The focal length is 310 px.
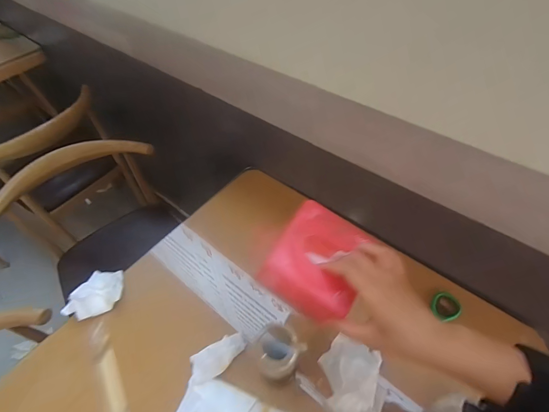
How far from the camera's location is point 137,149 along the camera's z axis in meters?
0.916

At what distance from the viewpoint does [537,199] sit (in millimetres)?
396

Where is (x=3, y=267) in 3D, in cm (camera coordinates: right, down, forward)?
(-119.9, 27.3, 137.4)

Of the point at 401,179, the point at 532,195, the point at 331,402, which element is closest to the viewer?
the point at 532,195

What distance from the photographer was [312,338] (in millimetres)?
519

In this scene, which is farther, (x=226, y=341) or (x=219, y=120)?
(x=219, y=120)

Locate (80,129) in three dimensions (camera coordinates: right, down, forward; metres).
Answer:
(-0.752, -0.298, 1.203)

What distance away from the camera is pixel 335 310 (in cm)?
34.7

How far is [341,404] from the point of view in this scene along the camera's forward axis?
0.468 meters

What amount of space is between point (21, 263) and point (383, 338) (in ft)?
5.378

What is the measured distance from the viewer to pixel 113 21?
0.798 m

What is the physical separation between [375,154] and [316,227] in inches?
8.70

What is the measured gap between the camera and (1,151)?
93.7 centimetres

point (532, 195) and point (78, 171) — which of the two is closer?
point (532, 195)

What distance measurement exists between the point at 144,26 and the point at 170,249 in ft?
3.524

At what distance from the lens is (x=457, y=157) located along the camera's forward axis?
0.434m

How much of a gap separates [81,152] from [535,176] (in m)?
0.981

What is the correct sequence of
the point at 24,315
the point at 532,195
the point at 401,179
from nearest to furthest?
the point at 532,195
the point at 401,179
the point at 24,315

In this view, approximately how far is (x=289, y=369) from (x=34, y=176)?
811 millimetres

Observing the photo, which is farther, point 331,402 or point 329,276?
point 331,402

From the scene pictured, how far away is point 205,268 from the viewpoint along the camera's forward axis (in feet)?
5.343

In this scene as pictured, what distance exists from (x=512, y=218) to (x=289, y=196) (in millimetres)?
419

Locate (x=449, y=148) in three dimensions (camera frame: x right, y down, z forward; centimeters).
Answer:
(24.4, -8.1, 43.3)
